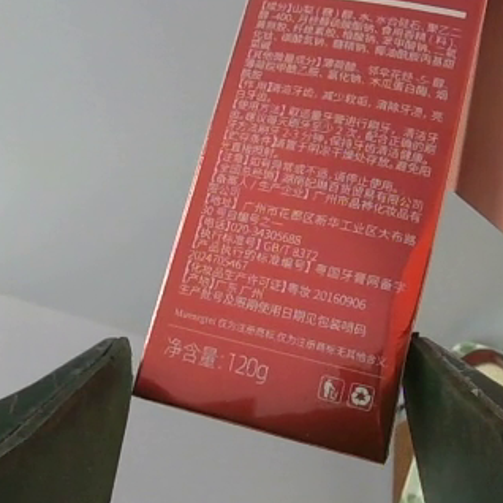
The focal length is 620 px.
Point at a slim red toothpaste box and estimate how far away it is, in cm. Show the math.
Position in the image: (280, 331)
Endpoints: (212, 123), (446, 175)
Size in the image = sqrt((446 - 212)^2 + (175 - 123)^2) = 240 px
True size ≈ 5.3 cm
Depth = focal length * true size / size in the image = 620 * 5.3 / 240 = 13.7 cm
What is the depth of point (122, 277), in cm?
84.8
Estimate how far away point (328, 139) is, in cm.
13.4
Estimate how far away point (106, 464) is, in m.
0.129
